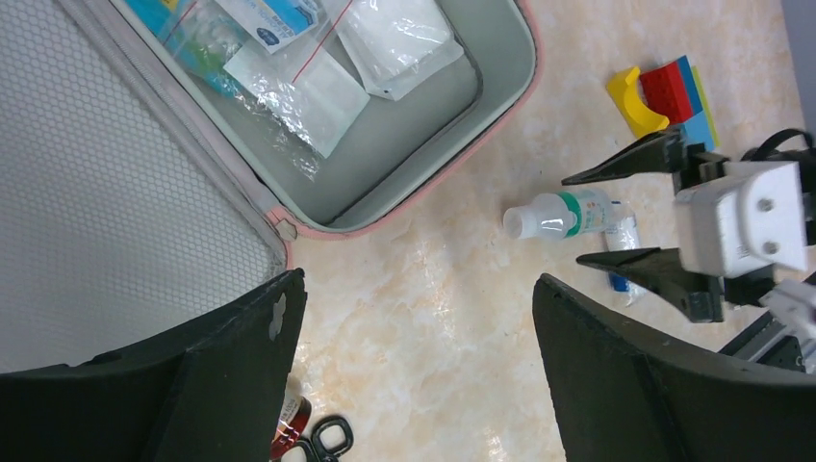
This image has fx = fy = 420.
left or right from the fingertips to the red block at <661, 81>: right
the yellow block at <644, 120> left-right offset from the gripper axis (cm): 25 right
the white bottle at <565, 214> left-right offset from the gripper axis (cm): 13 right
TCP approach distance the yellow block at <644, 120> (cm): 30
